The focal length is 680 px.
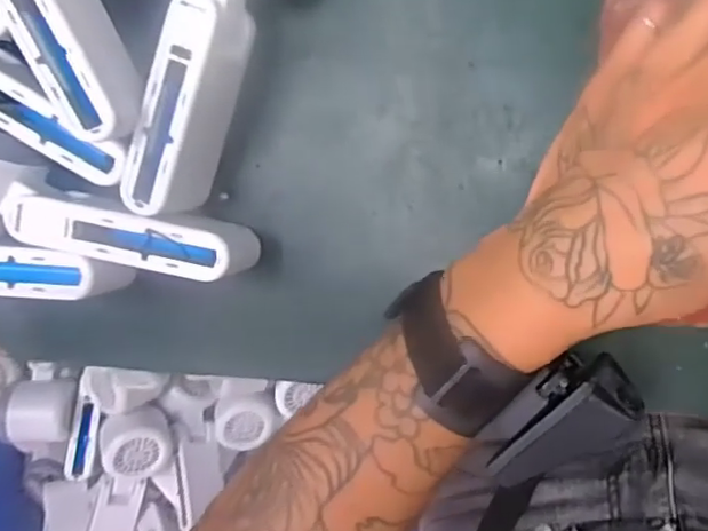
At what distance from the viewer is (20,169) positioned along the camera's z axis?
14.39 inches

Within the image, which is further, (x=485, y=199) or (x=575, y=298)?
(x=485, y=199)

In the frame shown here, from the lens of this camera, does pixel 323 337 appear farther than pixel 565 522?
No

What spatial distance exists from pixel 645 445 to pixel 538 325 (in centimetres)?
24.8

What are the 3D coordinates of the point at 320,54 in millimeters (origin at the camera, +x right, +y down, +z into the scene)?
(-13, -105, 347)

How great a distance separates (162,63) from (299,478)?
0.617 feet

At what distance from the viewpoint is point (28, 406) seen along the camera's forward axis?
721mm

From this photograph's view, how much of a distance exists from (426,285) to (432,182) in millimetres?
78

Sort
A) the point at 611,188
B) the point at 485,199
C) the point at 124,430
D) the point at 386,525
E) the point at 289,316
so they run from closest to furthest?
the point at 611,188 < the point at 386,525 < the point at 485,199 < the point at 289,316 < the point at 124,430

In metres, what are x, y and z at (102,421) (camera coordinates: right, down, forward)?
(-0.215, 0.140, 0.709)

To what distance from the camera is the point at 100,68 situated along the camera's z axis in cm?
31.7

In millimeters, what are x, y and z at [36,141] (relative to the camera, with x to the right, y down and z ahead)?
(-135, -57, 347)

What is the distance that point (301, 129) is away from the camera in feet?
1.169

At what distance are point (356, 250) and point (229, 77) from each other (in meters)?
0.103

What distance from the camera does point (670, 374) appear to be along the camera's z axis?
31.0cm

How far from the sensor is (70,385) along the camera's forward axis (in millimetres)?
744

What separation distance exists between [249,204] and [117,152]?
6.2cm

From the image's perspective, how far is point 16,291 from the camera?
0.363 m

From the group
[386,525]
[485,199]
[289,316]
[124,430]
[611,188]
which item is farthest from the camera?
[124,430]

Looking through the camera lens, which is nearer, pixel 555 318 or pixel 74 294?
pixel 555 318

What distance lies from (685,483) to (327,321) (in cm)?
24.9

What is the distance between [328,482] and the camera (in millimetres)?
286

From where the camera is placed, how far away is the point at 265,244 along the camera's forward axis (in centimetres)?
36.5
